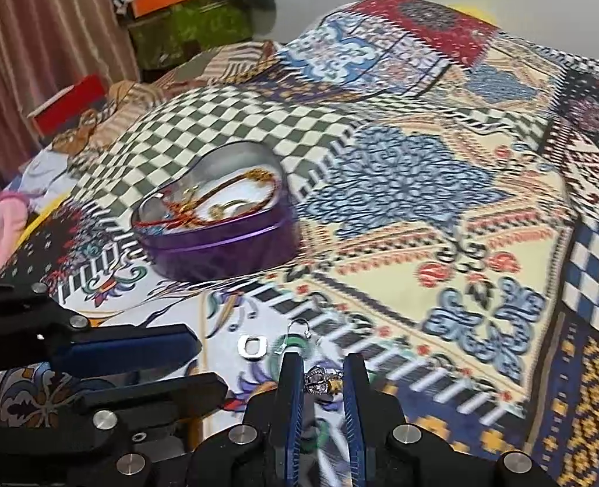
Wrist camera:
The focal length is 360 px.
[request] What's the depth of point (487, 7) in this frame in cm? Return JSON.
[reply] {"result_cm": 95.1}
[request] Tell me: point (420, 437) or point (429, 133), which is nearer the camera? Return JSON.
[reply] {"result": "point (420, 437)"}
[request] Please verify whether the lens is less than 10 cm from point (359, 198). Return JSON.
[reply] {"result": false}
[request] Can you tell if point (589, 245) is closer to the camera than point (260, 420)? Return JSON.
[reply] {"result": false}
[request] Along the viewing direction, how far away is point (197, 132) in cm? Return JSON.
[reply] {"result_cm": 30.2}
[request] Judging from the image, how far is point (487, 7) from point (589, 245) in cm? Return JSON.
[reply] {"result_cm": 126.2}
